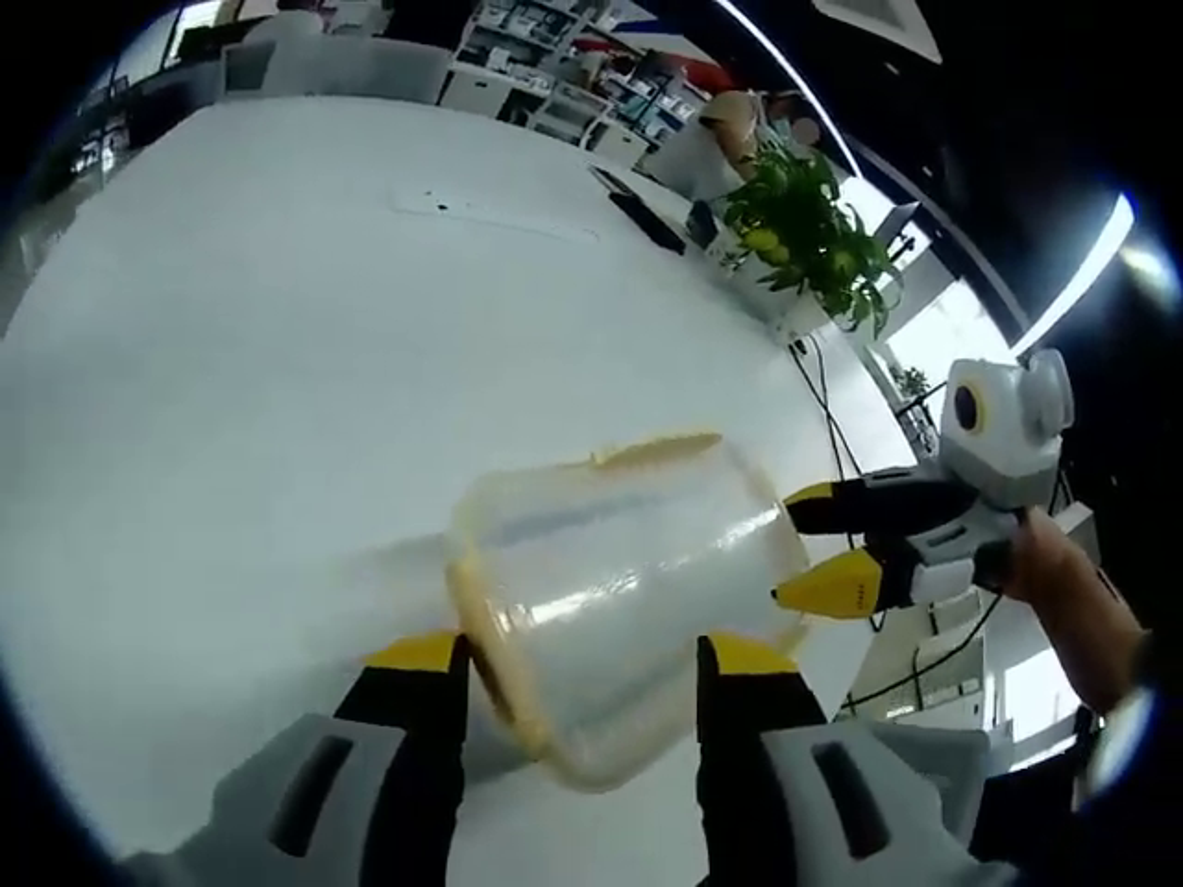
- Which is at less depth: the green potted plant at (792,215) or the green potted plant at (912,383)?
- Between the green potted plant at (792,215) and the green potted plant at (912,383), the one closer to the camera is the green potted plant at (792,215).
